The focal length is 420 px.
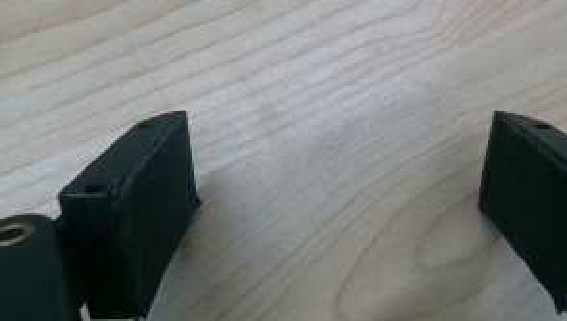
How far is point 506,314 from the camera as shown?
9.3 centimetres

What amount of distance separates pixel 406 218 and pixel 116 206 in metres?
0.068

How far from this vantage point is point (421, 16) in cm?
12.9

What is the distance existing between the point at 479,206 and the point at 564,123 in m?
0.037

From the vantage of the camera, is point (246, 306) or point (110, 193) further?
point (246, 306)

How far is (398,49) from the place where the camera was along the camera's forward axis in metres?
0.124

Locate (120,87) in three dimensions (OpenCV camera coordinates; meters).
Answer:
(-0.047, -0.021, 0.123)

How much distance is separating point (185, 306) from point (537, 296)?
8.3cm

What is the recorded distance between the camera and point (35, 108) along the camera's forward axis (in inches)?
4.80

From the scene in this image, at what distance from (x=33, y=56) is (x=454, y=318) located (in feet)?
0.449

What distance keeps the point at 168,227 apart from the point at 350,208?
0.045 m

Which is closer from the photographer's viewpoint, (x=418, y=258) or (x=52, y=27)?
(x=418, y=258)

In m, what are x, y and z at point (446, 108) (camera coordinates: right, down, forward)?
(0.047, -0.015, 0.115)

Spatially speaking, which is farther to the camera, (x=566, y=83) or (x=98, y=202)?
(x=566, y=83)

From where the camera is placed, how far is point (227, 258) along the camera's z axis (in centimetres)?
10.2

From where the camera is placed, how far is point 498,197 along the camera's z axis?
8.8cm

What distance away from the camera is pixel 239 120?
0.117m

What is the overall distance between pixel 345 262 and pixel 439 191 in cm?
3.1

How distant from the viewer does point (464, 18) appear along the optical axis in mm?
128

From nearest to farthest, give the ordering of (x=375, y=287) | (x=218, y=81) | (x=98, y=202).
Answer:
(x=98, y=202)
(x=375, y=287)
(x=218, y=81)

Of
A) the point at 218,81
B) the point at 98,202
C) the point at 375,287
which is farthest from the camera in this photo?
the point at 218,81

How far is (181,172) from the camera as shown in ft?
0.300

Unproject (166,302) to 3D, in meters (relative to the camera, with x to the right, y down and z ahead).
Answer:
(-0.027, 0.033, 0.099)
